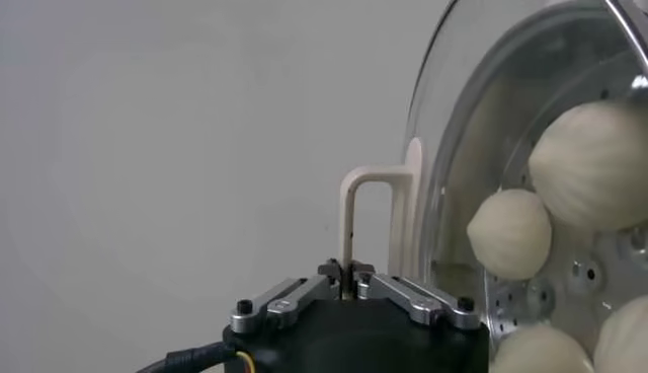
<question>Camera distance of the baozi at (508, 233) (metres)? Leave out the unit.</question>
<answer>0.262</answer>
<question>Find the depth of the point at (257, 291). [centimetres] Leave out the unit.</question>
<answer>56.2</answer>
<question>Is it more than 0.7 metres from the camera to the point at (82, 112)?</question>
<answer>No.</answer>
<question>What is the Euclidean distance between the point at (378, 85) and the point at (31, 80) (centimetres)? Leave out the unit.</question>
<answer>51.1</answer>
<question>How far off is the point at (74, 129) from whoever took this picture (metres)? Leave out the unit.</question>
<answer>0.498</answer>
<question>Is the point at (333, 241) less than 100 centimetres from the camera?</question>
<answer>Yes.</answer>
